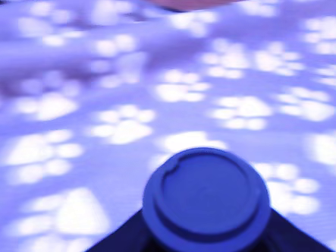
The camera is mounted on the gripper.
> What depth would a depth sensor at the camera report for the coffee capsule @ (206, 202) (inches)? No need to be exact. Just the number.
4
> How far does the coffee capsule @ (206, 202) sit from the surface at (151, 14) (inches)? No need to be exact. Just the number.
7
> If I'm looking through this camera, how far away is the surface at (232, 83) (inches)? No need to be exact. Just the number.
8
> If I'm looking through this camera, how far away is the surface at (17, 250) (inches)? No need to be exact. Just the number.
5
